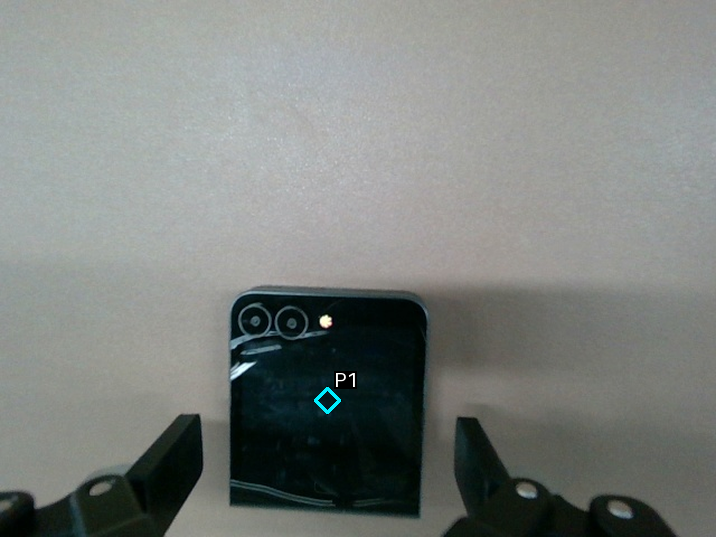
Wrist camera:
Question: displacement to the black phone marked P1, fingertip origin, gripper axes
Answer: Approximately 0.1 cm left, 1.4 cm up and 0.7 cm back.

